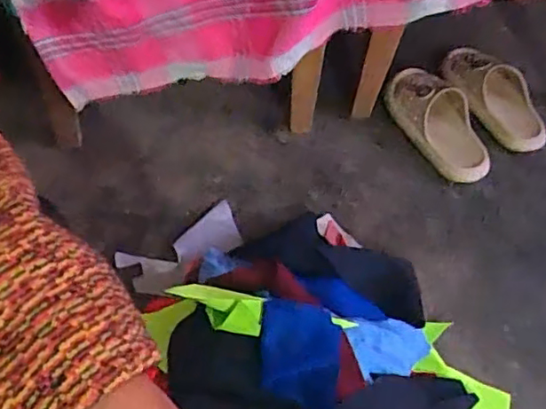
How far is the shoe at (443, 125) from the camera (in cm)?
94.1
